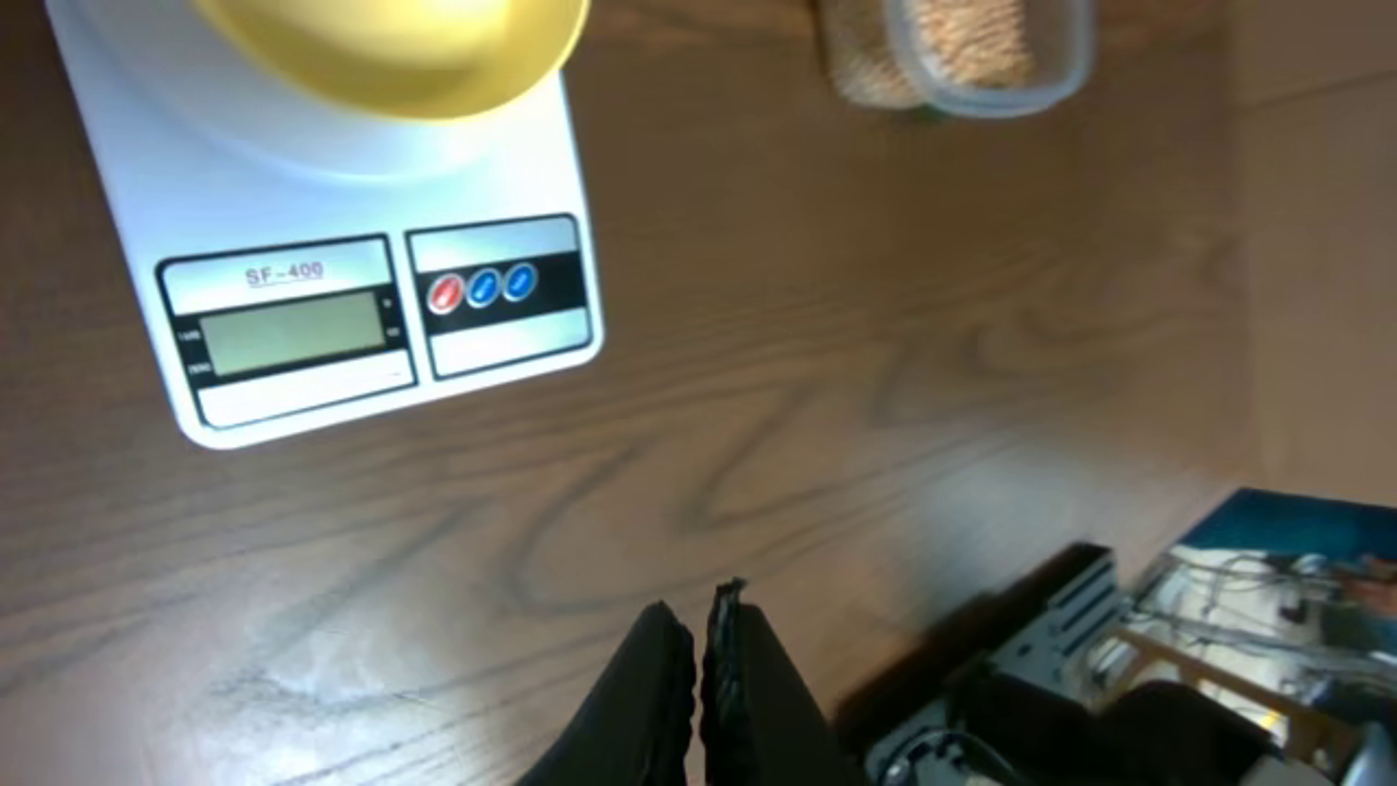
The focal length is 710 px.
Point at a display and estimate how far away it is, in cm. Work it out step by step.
Position in the image: (313, 328)
Endpoints: (287, 304), (298, 361)
Size in the image = sqrt((298 - 287)**2 + (361 - 304)**2) = 58 px
Physical size ~ 1.9 cm
Depth = focal length * physical size / size in the image = 710 * 1.9 / 58 = 23.3 cm
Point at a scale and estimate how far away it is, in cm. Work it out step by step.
Position in the image: (356, 247)
Endpoints: (119, 230), (569, 122)
Size in the image = sqrt((569 - 119)**2 + (230 - 122)**2) = 463 px
Physical size ~ 15.2 cm
Depth = focal length * physical size / size in the image = 710 * 15.2 / 463 = 23.3 cm
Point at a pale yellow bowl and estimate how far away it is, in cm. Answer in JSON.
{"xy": [404, 57], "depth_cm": 22.9}
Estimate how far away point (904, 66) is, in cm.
33.4
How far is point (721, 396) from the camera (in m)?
0.359
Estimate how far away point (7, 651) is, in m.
0.212
